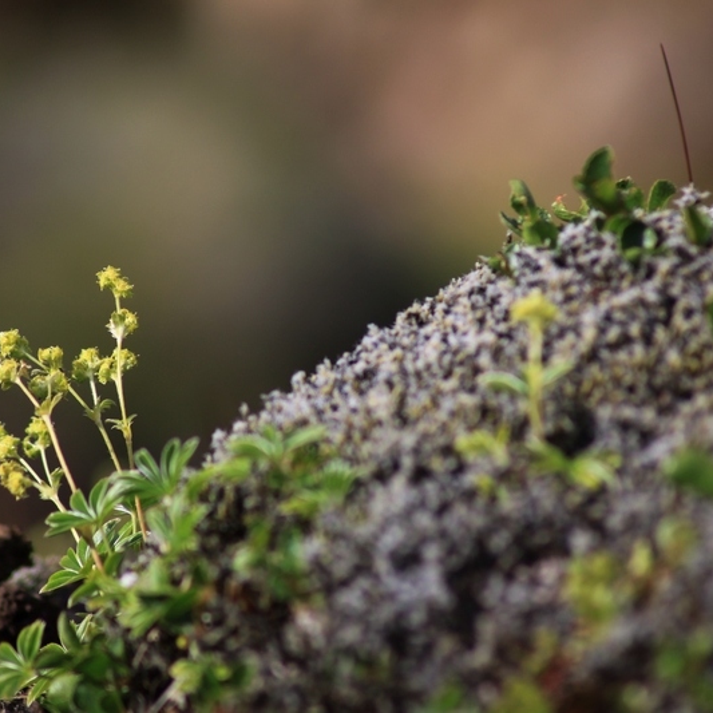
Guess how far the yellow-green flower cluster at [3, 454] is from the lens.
393 mm

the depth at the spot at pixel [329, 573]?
307 mm

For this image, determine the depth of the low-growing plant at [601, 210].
365 mm

